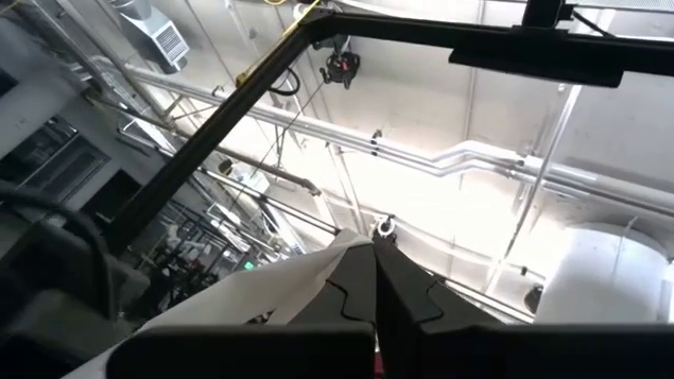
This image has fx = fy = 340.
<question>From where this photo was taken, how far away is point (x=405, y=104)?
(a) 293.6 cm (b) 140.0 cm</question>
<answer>(a)</answer>
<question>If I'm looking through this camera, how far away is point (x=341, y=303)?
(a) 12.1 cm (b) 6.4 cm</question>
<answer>(b)</answer>
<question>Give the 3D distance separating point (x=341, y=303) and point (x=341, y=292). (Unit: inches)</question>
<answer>0.2 in</answer>
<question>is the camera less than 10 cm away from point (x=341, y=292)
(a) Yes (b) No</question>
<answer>(a)</answer>
